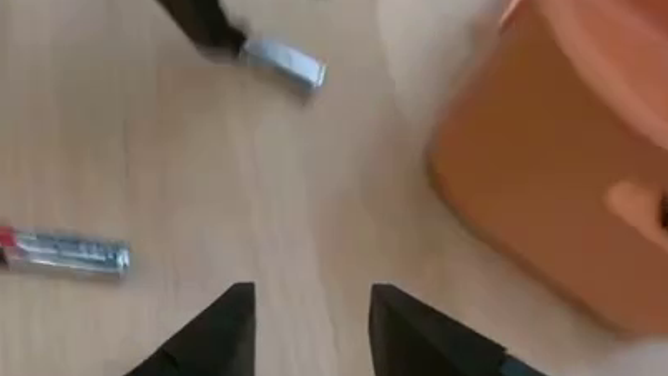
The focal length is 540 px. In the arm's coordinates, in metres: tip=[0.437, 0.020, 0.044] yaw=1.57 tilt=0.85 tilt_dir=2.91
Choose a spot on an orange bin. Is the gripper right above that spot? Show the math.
Orange bin: pixel (612, 153)
Going straight down, the gripper lands at: (258, 349)
Gap right in the image: about 0.074 m
Gap up in the image: about 0.039 m
Image right, in the arm's axes = (cos(yaw), sin(yaw)) = (cos(1.57), sin(1.57)) = (0.001, 1.000)
Image up, in the arm's axes = (-sin(yaw), cos(yaw)) = (-1.000, 0.001)
Move = gap right * image right + gap up * image up = 0.074 * (0.001, 1.000) + 0.039 * (-1.000, 0.001) = (-0.039, 0.074) m
Target = tip + move = (0.437, 0.020) + (-0.039, 0.074) = (0.398, 0.094) m
Distance to move = sqrt((-0.039)^2 + 0.074^2) = 0.084 m
Lined up (within 0.02 m)? 0.084 >= 0.02, so no
